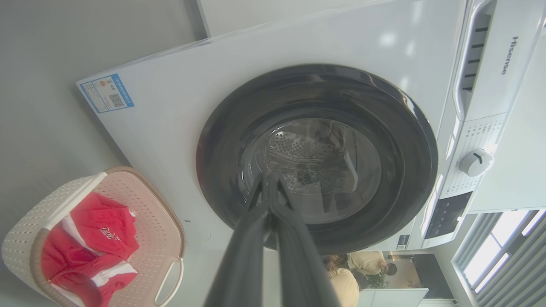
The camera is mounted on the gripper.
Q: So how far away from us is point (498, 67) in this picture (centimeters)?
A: 30.7 centimeters from the camera.
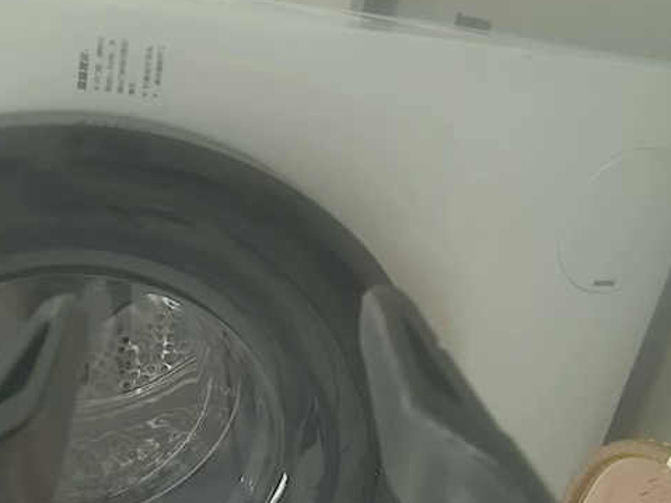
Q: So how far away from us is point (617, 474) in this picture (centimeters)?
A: 49.8 centimeters from the camera.
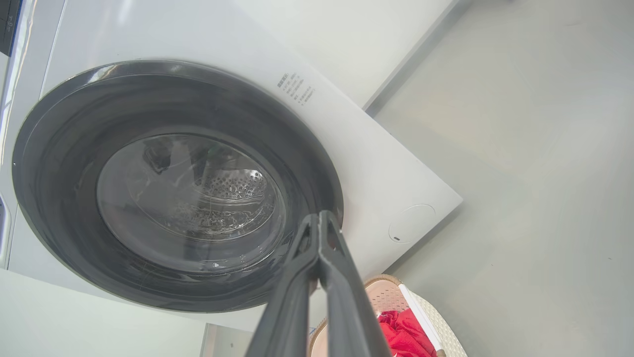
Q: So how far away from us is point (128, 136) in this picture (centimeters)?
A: 32.2 centimeters from the camera.
